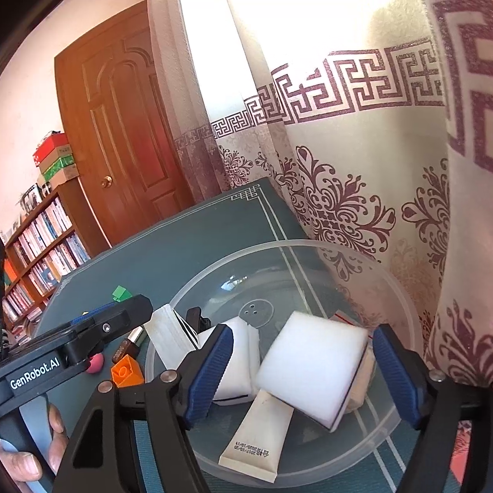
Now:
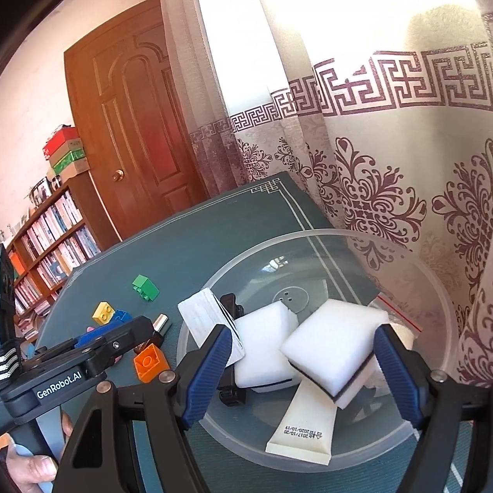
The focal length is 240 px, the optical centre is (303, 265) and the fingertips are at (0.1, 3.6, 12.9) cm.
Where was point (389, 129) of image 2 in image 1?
[349, 134]
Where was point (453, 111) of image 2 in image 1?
[420, 110]
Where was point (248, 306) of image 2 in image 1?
[215, 318]
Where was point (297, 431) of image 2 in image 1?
[245, 448]
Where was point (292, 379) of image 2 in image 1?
[248, 395]
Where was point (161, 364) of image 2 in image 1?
[134, 375]
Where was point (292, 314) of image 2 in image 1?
[252, 329]
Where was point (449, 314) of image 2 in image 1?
[413, 330]
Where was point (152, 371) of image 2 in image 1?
[127, 381]
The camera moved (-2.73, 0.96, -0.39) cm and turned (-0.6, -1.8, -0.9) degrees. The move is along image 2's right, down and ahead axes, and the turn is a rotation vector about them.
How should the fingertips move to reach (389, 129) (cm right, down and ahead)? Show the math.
Match in image 1: (349, 134)
Lens distortion: too large to triangulate
Depth ≈ 15.1 cm
Right of the camera ≈ 6.5 cm
Down from the camera ≈ -10.2 cm
Offset = (right, down, depth) - fingertips = (6.5, -10.2, 15.1) - (0.1, 3.6, 12.9) = (6.4, -13.8, 2.2) cm
Would the fingertips close on that exact spot? no
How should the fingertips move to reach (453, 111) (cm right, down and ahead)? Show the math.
Match in image 1: (420, 110)
Lens distortion: too large to triangulate
Depth ≈ 12.7 cm
Right of the camera ≈ 11.5 cm
Down from the camera ≈ -11.7 cm
Offset = (right, down, depth) - fingertips = (11.5, -11.7, 12.7) - (0.1, 3.6, 12.9) = (11.4, -15.3, -0.2) cm
Would the fingertips close on that exact spot? no
